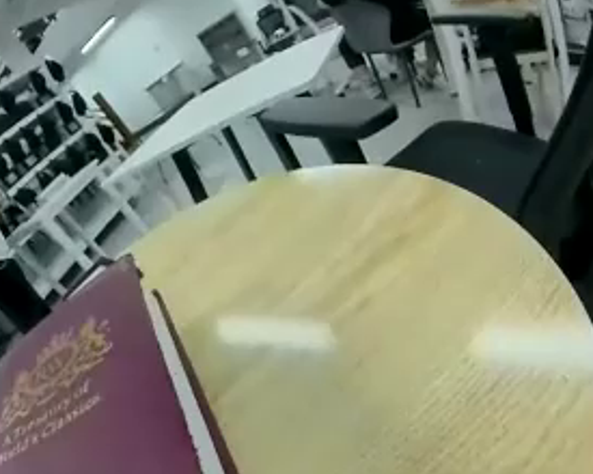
Tell me whether pixel (430, 268) is closer to the camera than pixel (315, 197). Answer yes or no.
yes
Which is farther from the spot the photo was taken from, pixel (464, 459) or pixel (371, 274)?
pixel (371, 274)
Which has the lower depth value, pixel (223, 410) or pixel (296, 447)?
pixel (296, 447)
Between pixel (223, 410) and pixel (371, 274), what's the distance in mm? Digits only.
136
